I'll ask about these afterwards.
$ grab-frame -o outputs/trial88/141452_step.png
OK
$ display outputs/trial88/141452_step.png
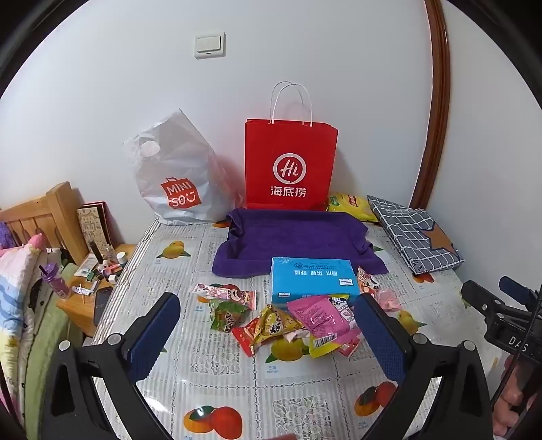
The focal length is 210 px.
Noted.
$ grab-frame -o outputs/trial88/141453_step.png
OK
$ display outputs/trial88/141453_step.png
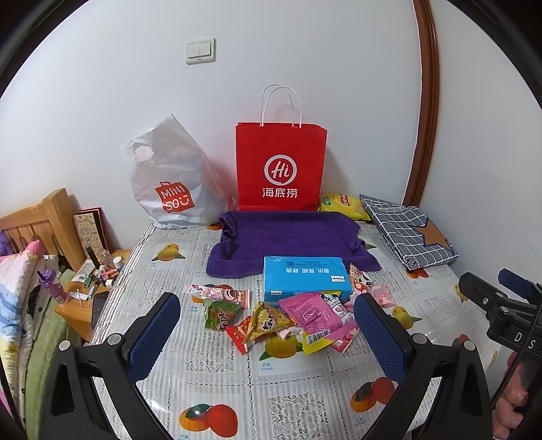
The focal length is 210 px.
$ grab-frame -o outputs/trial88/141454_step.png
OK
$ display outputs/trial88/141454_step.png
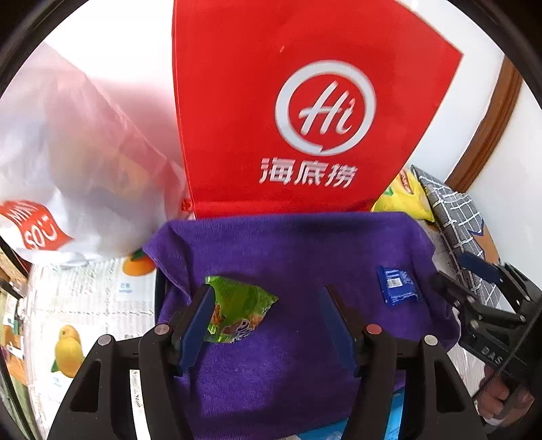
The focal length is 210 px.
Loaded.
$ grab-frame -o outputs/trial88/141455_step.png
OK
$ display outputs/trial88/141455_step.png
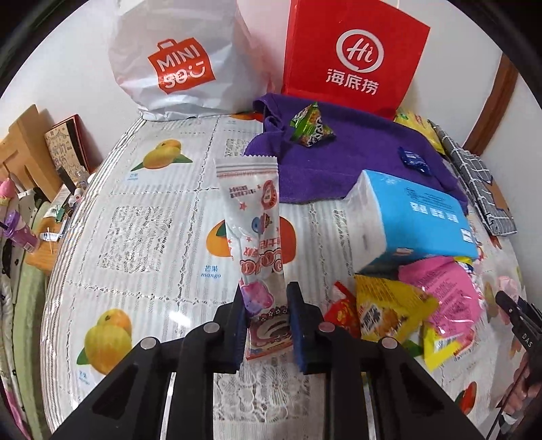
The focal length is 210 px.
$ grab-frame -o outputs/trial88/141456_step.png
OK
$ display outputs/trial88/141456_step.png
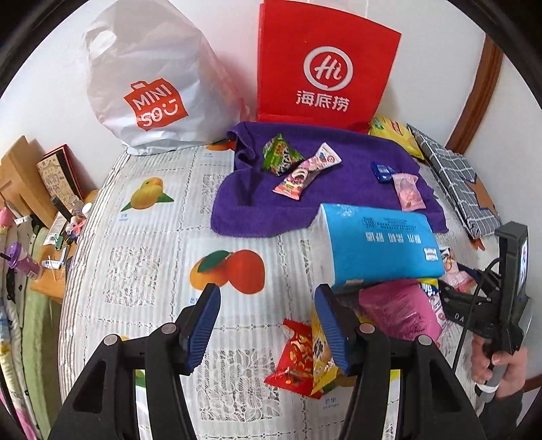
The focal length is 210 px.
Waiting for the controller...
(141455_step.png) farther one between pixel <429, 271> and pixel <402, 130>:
pixel <402, 130>
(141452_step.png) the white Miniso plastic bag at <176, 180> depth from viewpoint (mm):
459
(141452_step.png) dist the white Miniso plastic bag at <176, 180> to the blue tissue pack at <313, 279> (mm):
384
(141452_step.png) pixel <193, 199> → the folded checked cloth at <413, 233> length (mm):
658
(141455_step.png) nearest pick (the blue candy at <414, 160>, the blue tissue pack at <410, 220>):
blue tissue pack
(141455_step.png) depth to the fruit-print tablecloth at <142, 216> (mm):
192
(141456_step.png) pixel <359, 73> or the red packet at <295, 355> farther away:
pixel <359, 73>
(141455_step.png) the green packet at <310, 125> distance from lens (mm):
237
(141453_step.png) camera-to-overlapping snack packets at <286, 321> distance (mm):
300
